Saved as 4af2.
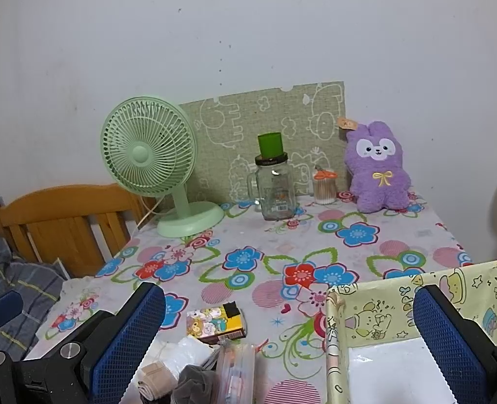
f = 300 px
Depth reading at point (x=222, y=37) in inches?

26.2 inches

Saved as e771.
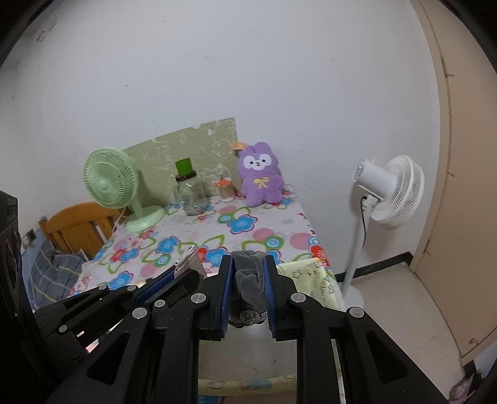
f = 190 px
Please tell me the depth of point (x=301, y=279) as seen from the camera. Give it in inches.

9.7 inches

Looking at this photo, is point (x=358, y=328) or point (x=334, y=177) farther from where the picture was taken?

point (x=334, y=177)

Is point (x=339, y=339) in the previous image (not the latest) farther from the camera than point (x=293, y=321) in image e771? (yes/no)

yes

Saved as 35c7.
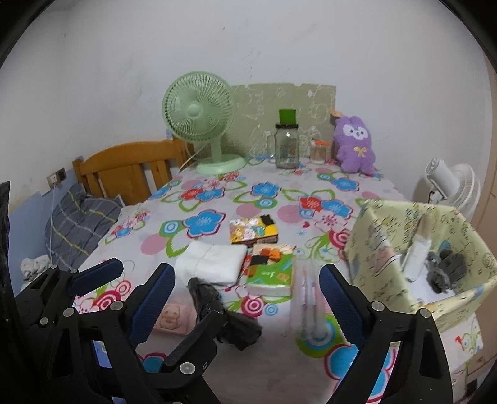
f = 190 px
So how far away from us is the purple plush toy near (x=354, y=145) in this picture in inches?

19.6 inches

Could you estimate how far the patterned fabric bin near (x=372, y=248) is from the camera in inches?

6.2 inches

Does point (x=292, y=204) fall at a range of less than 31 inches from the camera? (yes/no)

yes

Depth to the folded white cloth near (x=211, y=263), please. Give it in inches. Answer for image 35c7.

9.4 inches

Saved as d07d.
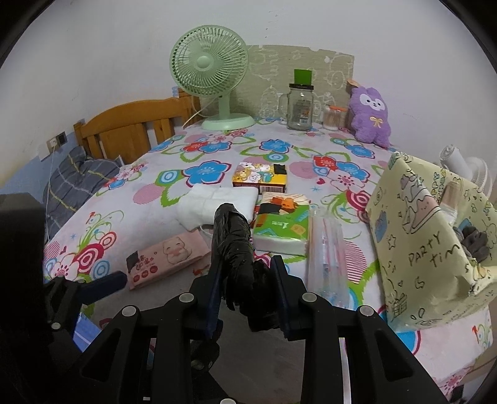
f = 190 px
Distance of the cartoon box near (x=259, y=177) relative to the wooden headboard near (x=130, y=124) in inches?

32.4 inches

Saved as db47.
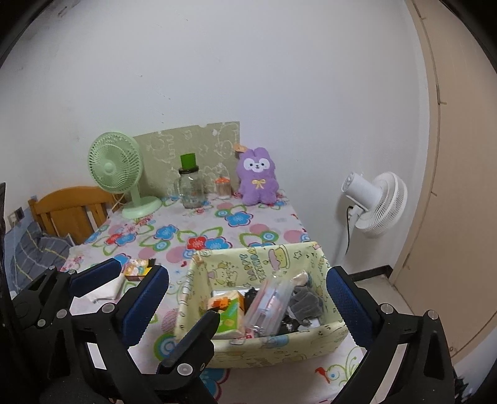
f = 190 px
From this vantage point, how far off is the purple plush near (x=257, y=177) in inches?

24.9 inches

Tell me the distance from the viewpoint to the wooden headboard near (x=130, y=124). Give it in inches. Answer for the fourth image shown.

28.2 inches

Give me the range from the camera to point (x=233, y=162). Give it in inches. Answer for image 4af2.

30.9 inches

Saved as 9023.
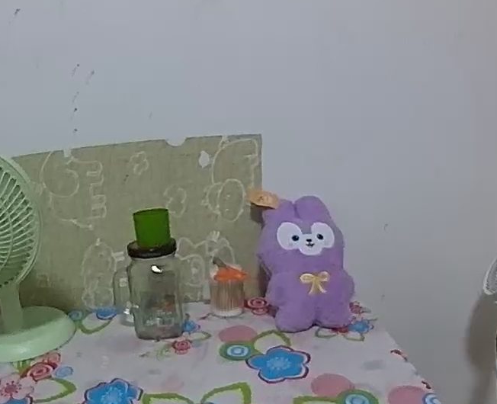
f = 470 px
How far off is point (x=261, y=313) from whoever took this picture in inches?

29.2 inches

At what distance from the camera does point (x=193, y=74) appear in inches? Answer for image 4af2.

28.1 inches

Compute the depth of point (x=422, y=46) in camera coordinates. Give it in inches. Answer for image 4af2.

22.6 inches

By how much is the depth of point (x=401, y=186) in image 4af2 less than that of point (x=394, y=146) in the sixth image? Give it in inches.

8.7 inches

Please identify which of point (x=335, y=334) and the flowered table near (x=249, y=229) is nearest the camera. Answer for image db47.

point (x=335, y=334)

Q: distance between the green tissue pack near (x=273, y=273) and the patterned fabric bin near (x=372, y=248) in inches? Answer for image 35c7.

4.6 inches

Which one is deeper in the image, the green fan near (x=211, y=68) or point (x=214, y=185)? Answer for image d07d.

the green fan near (x=211, y=68)

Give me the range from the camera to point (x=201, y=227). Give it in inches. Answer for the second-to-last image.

21.2 inches

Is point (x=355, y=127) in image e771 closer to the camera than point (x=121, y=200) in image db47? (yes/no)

yes

